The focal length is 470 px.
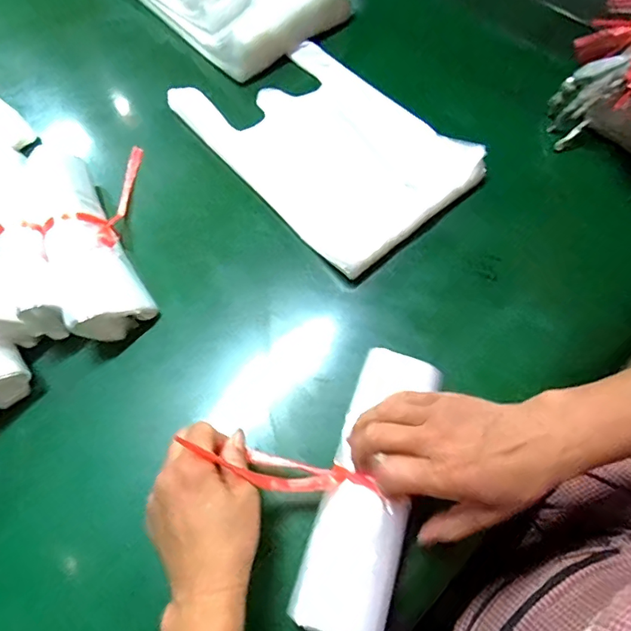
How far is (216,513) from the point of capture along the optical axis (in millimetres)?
300

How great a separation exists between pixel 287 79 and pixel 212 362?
369mm

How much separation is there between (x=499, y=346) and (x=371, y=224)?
0.168 m

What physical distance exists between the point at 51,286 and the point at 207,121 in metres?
0.260

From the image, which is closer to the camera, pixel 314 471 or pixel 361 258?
pixel 314 471

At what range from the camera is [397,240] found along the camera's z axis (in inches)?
17.83

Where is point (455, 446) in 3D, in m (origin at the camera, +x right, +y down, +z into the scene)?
(0.088, 0.083, 0.297)

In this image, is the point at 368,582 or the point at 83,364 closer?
the point at 368,582

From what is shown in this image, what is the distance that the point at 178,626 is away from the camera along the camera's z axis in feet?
0.900

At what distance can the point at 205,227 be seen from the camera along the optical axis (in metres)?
0.489

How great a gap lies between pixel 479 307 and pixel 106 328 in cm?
33.7

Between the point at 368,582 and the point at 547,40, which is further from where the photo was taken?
the point at 547,40

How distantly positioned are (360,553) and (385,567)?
0.061ft

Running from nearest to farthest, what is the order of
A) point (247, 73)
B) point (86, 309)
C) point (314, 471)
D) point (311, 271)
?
point (314, 471), point (86, 309), point (311, 271), point (247, 73)

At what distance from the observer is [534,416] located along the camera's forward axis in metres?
0.308

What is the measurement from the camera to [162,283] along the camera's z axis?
0.465m

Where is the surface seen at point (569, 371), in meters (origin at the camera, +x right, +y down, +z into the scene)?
(0.219, 0.049, 0.405)

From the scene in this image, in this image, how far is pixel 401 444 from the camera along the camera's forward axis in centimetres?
30.6

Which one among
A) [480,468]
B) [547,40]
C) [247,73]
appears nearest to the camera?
[480,468]

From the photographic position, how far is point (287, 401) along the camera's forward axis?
40.8cm

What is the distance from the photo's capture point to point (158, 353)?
439mm

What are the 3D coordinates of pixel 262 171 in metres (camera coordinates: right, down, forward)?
(-0.058, -0.158, 0.515)

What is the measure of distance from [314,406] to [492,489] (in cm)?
16.2
